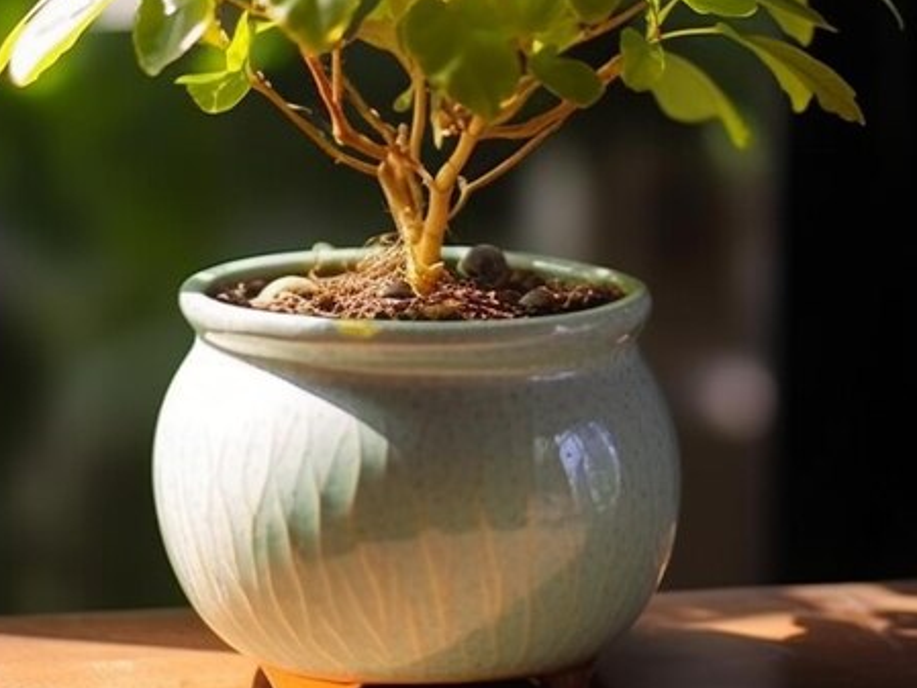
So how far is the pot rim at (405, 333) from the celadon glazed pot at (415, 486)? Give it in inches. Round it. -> approx. 2 in
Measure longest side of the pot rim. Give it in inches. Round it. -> approx. 5 in
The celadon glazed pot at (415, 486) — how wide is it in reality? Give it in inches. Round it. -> approx. 6 in
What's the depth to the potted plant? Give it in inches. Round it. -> approx. 36 in
